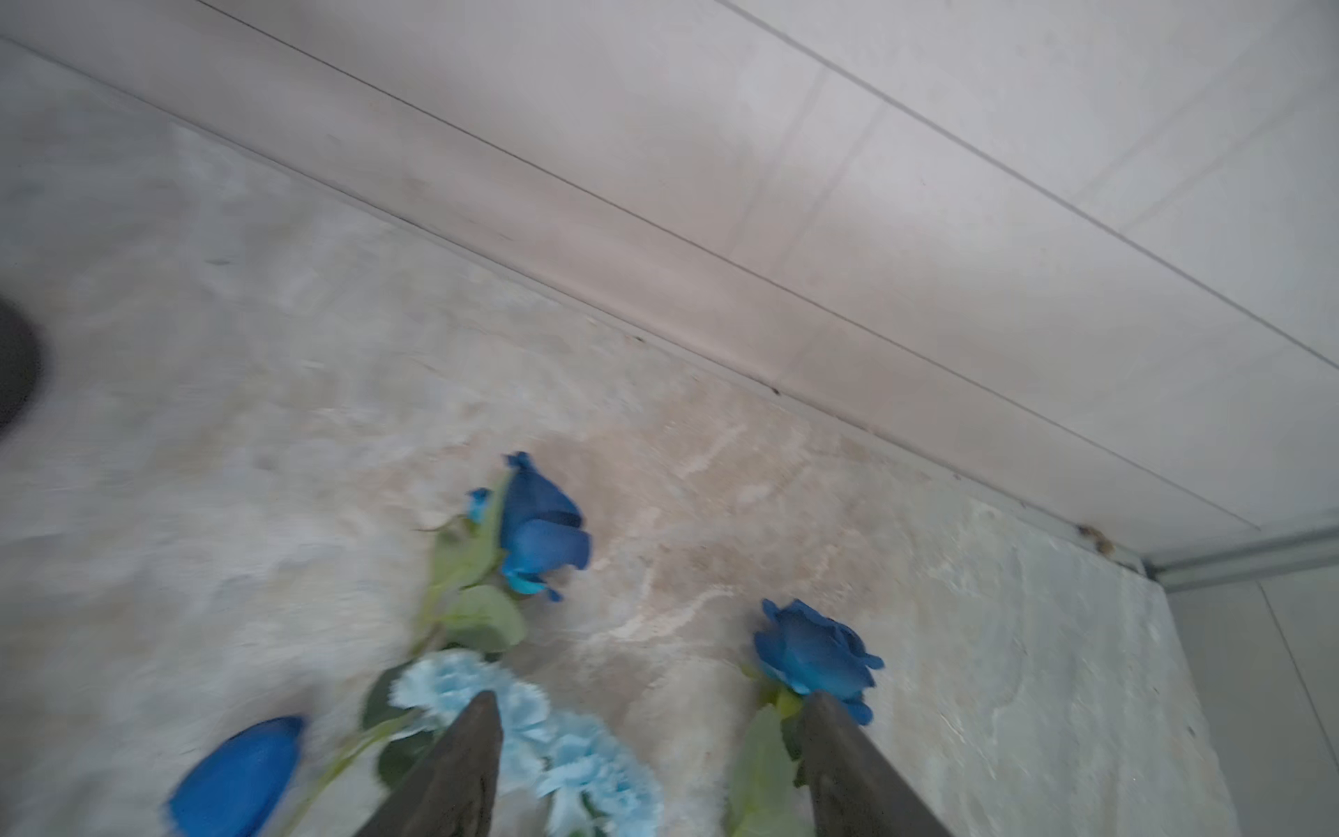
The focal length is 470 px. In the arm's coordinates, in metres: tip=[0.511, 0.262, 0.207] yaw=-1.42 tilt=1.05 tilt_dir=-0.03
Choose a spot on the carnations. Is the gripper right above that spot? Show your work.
Carnations: at (521, 716)
Spot straight below the gripper: (558, 729)
Gap right in the image ≈ -0.019 m
Gap up in the image ≈ 0.004 m
Image right, in the arm's axes = (cos(yaw), sin(yaw)) = (cos(-1.42), sin(-1.42)) = (0.150, -0.989)
Image up, in the arm's axes = (-sin(yaw), cos(yaw)) = (0.989, 0.150)
Move = gap right * image right + gap up * image up = -0.019 * (0.150, -0.989) + 0.004 * (0.989, 0.150) = (0.001, 0.019) m
New position = tip + move = (0.511, 0.262) + (0.001, 0.019) = (0.512, 0.281) m
Distance to move = sqrt(0.001^2 + 0.019^2) = 0.019 m
Lined up (within 0.02 m)? 0.019 < 0.02, so yes
